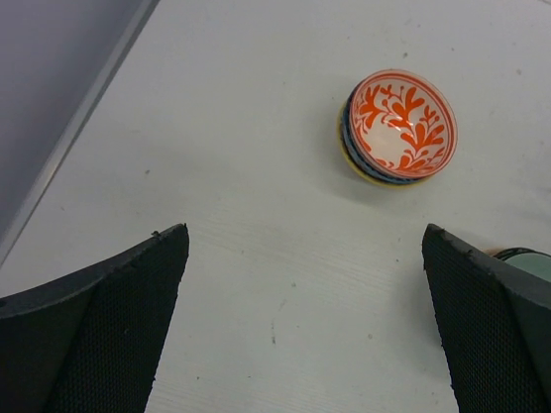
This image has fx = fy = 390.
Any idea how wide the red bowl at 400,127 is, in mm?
119 millimetres
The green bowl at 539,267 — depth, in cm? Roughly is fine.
34 centimetres
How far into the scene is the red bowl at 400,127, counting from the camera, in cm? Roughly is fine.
43 centimetres
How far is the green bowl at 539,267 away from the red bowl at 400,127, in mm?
195 millimetres
